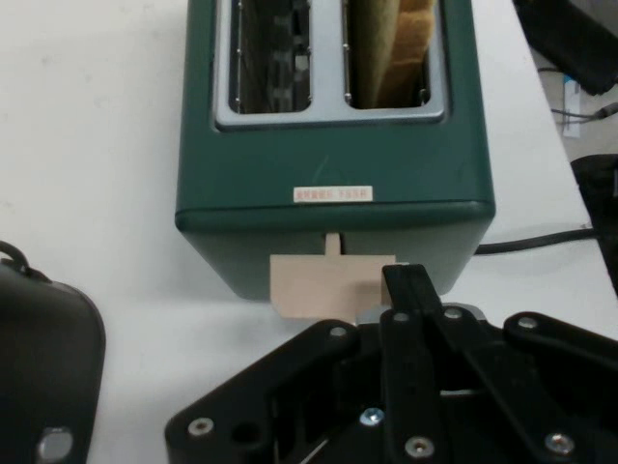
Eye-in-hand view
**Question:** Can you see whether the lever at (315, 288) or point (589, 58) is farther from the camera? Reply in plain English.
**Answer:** Given the lever at (315, 288) and point (589, 58), the farther one from the lens is point (589, 58).

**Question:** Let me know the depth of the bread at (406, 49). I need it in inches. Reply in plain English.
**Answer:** The bread at (406, 49) has a depth from the camera of 9.1 in.

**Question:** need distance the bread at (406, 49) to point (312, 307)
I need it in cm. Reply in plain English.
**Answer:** The actual distance between the bread at (406, 49) and point (312, 307) is close to 10.8 cm.

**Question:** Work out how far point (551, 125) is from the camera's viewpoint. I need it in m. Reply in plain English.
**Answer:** Point (551, 125) sits 0.399 m from the camera.

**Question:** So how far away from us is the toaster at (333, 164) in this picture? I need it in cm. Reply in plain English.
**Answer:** In this image, the depth of the toaster at (333, 164) is roughly 22.2 cm.

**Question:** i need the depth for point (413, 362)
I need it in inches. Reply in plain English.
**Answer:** From the viewpoint of this photo, point (413, 362) is 4.8 in away.

